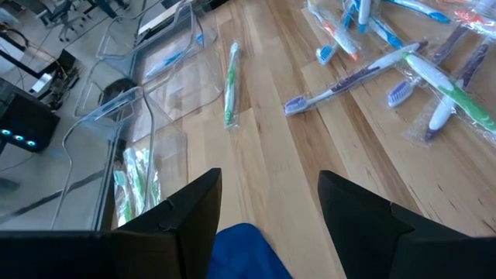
lateral gap from the gripper to the blue cloth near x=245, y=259 ... Left 0.6 in.
the toothbrush near x=298, y=105 forward separation from the jaw tips along the tool axis ... 9.3 in.
the toothbrush near x=298, y=105 sideways correction ... Right 2.2 in.
